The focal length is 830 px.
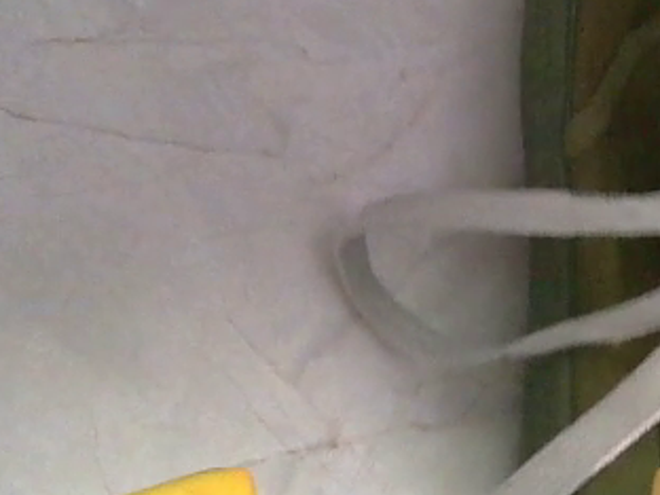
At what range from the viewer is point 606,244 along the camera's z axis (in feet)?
0.568

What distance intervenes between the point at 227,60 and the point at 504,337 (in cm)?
9.5

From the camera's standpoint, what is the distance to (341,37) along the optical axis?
7.86 inches

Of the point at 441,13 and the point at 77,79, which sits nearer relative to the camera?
the point at 77,79

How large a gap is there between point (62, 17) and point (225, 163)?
1.79 inches

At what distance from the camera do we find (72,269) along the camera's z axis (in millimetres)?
180

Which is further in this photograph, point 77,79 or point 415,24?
point 415,24

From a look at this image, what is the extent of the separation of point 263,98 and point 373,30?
3.3 centimetres

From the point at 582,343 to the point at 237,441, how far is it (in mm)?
77

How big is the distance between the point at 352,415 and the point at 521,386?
0.044m

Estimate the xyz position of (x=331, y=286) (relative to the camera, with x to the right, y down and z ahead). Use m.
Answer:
(0.001, 0.009, 0.195)

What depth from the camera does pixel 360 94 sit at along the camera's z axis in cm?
20.0

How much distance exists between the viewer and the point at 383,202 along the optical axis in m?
0.200

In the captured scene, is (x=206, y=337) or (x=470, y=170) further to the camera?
(x=470, y=170)

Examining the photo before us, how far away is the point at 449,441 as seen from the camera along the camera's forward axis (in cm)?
20.0

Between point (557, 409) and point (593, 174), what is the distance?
2.05 inches

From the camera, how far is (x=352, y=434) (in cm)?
19.4

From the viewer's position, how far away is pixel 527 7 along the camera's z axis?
20.7cm

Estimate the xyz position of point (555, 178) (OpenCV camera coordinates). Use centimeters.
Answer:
(5.1, -1.6, 18.3)

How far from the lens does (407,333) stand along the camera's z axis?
7.85 inches

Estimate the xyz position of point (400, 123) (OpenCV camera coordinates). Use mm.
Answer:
(18, -30, 203)
